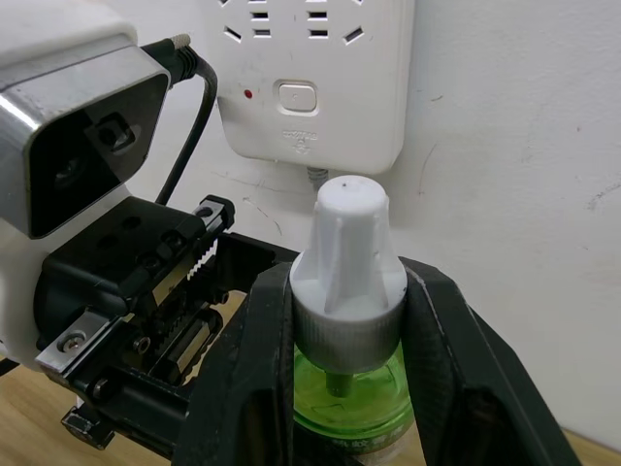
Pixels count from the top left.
Which one is less deep in the scene, the spot at pixel (522, 402) or the spot at pixel (213, 295)?
A. the spot at pixel (213, 295) B. the spot at pixel (522, 402)
B

How far away does the spot at pixel (165, 208) sit from the point where this was shot?
A. 12.2cm B. 18.4cm
A

Given the spot at pixel (46, 263) and the spot at pixel (554, 138), return the one farther from the camera.
A. the spot at pixel (46, 263) B. the spot at pixel (554, 138)
B

What's the depth to the spot at pixel (386, 349)?
A. 12.7cm B. 8.4cm C. 19.3cm
B

What is the distance between the camera and the spot at pixel (115, 37)?
A. 12.9cm B. 8.6cm
B

